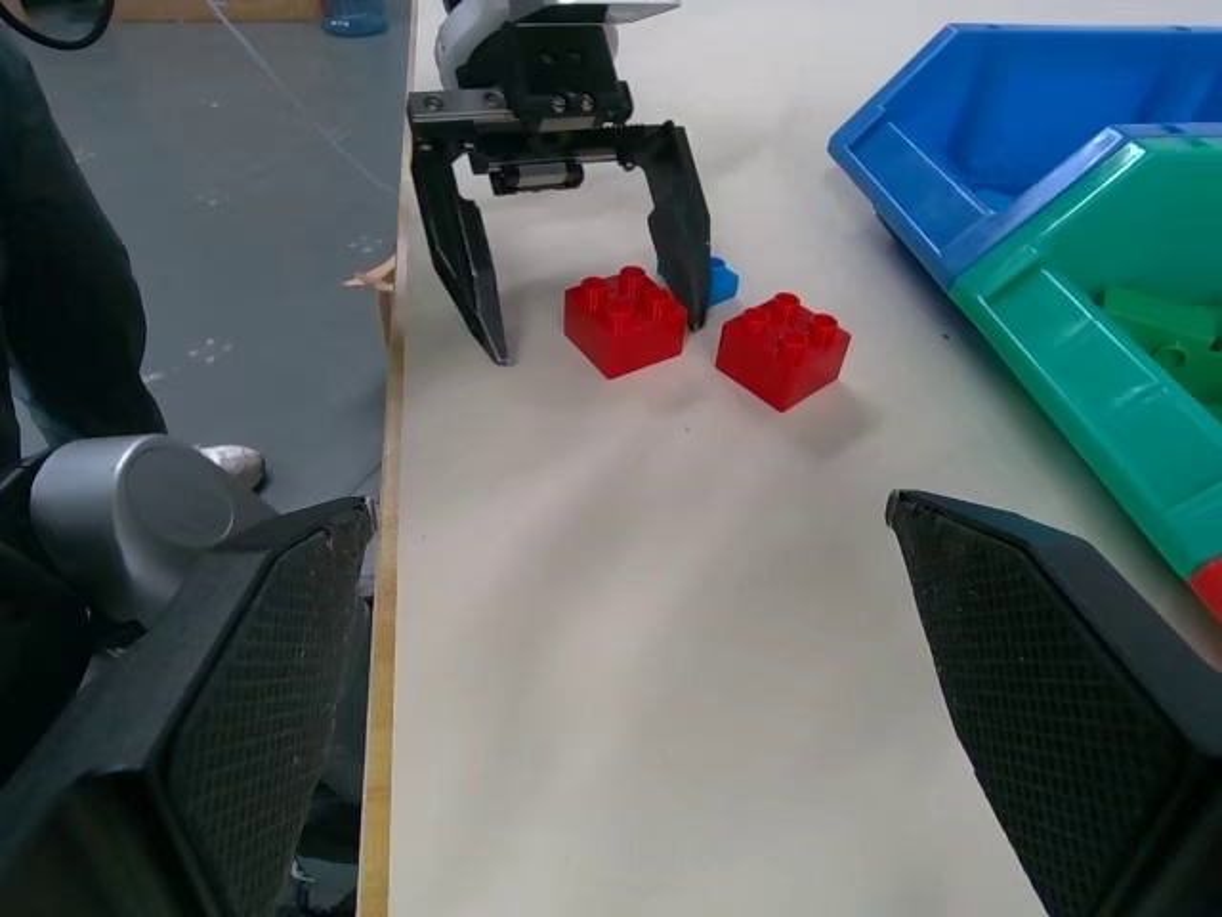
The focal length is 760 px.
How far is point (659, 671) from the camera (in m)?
0.179
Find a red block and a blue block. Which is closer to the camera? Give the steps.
Red block: pixel (783, 352), depth ~ 23.6 cm
Blue block: pixel (995, 119), depth ~ 31.7 cm
Depths: 23.6 < 31.7
Closer to the camera: red block
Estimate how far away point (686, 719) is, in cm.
17.0
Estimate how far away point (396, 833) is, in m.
0.151
